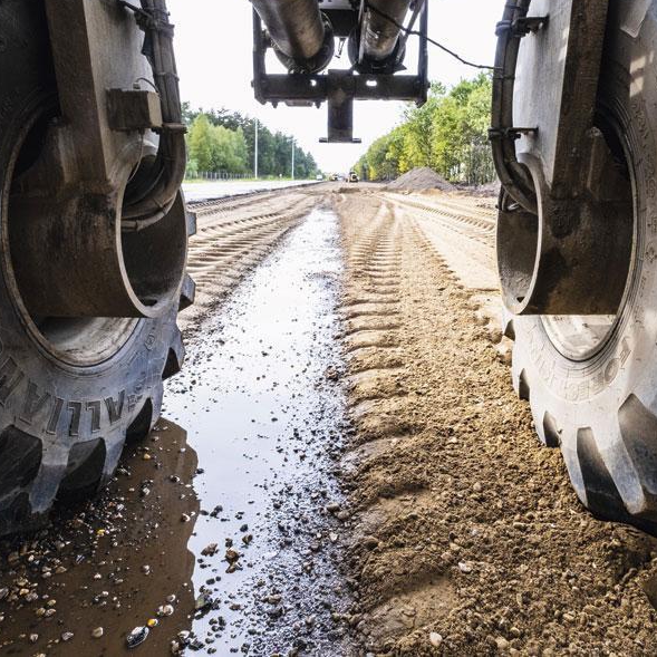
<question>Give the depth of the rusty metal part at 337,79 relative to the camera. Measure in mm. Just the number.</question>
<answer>3431</answer>
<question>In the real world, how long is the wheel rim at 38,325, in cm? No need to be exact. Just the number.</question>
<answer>70</answer>
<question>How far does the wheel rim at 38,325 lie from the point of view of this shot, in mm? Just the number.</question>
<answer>1893</answer>
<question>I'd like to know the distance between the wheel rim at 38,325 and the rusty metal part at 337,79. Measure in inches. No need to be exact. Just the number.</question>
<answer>82</answer>
